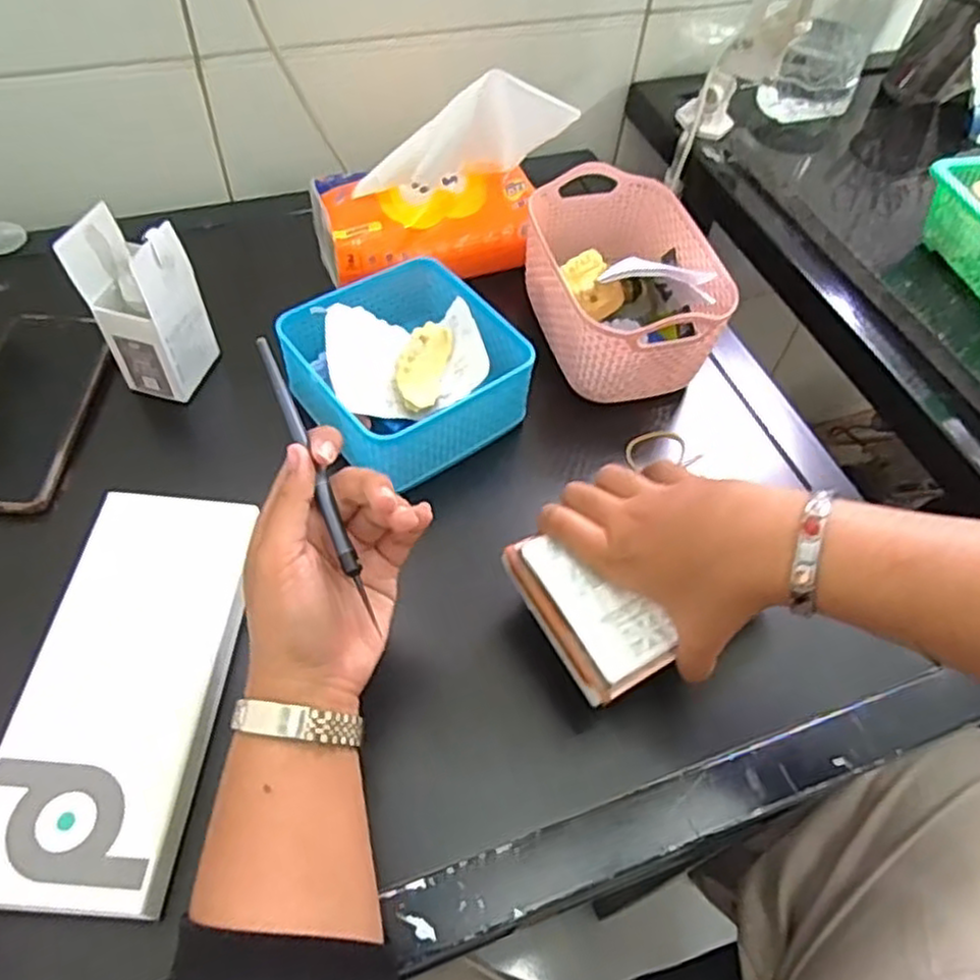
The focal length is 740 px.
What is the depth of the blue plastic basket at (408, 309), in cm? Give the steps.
Edge pixels: (315, 423), (503, 316)
True span ≈ 14.6 cm
Apparent span = √((503 - 315)² + (423 - 316)²) = 216 px
Distance = focal length · true span / apparent span = 740 · 14.6 / 216 = 50.0 cm
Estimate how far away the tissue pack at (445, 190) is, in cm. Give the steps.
Edge pixels: (327, 271), (580, 113)
True span ≈ 22.5 cm
Apparent span = √((580 - 327)² + (271 - 113)²) = 298 px
Distance = focal length · true span / apparent span = 740 · 22.5 / 298 = 55.9 cm
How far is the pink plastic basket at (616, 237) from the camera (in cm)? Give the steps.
Edge pixels: (603, 162), (603, 404)
True span ≈ 18.2 cm
Apparent span = 404 - 162 = 242 px
Distance = focal length · true span / apparent span = 740 · 18.2 / 242 = 55.7 cm
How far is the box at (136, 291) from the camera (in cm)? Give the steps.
Edge pixels: (94, 205), (196, 391)
True span ≈ 14.0 cm
Apparent span = √((196 - 94)² + (391 - 205)²) = 212 px
Distance = focal length · true span / apparent span = 740 · 14.0 / 212 = 48.9 cm
